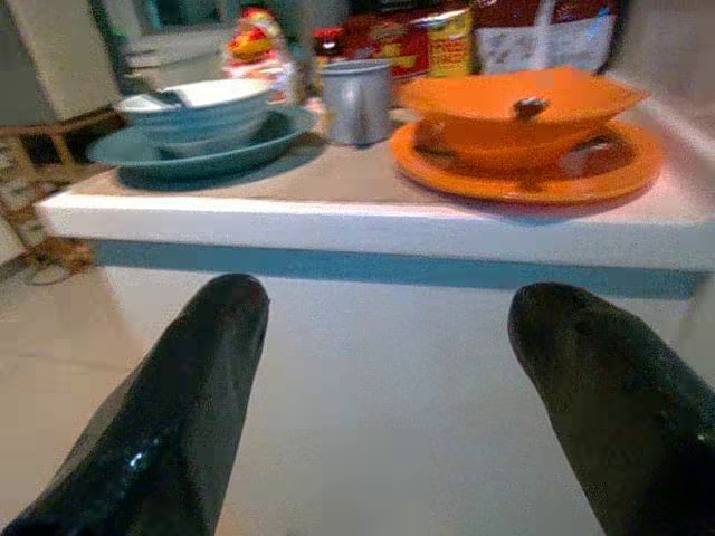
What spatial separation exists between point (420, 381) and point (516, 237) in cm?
19.1

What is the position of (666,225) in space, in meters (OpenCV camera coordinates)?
(0.202, -0.025, 0.293)

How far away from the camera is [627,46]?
1.666 feet

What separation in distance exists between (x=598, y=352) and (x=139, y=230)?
0.407 meters

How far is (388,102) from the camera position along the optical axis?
49.5 cm

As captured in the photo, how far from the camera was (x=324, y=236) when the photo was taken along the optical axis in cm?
35.8

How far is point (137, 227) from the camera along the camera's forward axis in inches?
15.84

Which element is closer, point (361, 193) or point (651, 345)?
point (651, 345)

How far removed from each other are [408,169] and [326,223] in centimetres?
8.6

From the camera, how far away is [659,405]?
0.062 meters

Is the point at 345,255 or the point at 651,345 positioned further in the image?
the point at 345,255

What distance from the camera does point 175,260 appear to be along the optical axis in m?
0.438

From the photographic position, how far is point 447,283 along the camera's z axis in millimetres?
372

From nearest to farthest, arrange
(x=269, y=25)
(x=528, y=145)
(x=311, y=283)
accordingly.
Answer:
(x=528, y=145), (x=311, y=283), (x=269, y=25)

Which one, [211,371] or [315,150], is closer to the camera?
[211,371]

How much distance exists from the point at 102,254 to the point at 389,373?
0.315 meters

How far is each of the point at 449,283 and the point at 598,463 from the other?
0.982ft

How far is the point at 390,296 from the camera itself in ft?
1.297

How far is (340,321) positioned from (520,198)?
200 millimetres

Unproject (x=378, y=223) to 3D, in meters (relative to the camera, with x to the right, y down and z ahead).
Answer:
(0.016, -0.030, 0.342)

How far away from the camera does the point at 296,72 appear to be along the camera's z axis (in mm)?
693

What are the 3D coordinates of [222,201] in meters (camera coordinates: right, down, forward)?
(-0.114, -0.053, 0.384)

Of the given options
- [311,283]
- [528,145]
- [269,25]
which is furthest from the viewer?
[269,25]
